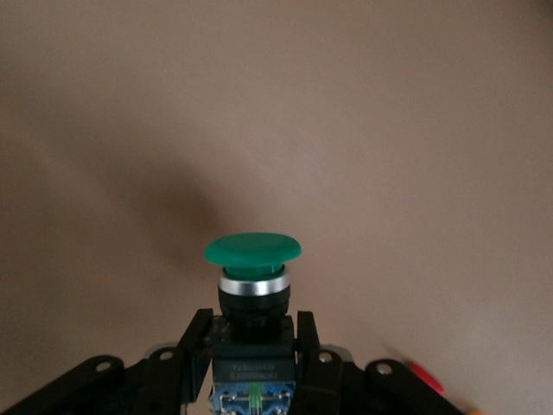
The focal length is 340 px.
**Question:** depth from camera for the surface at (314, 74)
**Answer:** 303 millimeters.

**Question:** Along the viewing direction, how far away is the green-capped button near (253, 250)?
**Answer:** 138 millimeters.

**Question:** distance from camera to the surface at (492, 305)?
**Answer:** 362 millimeters.

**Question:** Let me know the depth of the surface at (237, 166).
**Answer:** 307 millimeters.

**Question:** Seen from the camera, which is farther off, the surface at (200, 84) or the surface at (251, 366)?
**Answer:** The surface at (200, 84).

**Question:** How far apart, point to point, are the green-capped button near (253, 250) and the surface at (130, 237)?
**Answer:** 210 millimeters.

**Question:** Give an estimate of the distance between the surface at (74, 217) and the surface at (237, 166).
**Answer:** 153 millimeters.

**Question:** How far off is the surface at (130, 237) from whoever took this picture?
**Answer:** 306 millimeters.

